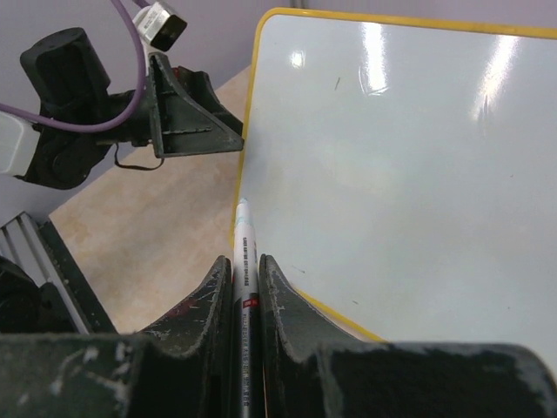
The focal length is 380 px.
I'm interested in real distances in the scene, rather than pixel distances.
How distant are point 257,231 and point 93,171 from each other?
18.53 inches

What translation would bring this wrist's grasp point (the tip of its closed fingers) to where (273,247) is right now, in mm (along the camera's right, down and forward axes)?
(6, 21, 270)

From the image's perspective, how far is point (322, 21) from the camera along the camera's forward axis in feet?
1.087

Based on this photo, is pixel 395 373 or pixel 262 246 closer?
pixel 395 373

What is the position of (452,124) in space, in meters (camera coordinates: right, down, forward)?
(0.130, -0.063, 0.287)

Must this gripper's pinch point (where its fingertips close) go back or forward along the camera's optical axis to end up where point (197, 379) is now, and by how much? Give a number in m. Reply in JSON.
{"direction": "back", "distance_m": 0.092}

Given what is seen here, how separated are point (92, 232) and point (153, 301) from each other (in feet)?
0.643

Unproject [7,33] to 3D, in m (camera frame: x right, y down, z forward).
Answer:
(-0.408, -0.264, 0.541)

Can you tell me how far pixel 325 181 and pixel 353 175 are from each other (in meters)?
0.030

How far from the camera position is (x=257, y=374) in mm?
97

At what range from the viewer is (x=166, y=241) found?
54.8 centimetres

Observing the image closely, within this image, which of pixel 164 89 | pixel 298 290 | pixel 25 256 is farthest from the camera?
pixel 25 256

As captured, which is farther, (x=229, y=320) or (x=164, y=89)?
(x=164, y=89)

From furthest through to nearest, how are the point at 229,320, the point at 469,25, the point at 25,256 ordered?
1. the point at 25,256
2. the point at 469,25
3. the point at 229,320

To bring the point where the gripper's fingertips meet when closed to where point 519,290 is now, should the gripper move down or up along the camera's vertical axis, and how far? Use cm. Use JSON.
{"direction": "down", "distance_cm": 3.9}

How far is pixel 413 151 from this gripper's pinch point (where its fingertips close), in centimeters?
21.2

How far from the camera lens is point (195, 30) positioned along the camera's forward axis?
0.744 metres

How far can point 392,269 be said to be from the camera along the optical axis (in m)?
0.347

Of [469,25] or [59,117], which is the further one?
[59,117]

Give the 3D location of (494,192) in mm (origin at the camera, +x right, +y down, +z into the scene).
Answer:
(157, -12, 280)

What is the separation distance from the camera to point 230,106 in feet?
2.375

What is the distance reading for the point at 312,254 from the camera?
1.289 ft

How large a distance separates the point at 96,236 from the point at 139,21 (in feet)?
1.153

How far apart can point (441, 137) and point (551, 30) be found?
89 millimetres

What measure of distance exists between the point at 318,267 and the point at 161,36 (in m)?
0.294

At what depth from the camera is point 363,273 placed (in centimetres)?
36.5

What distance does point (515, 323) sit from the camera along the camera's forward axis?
290 mm
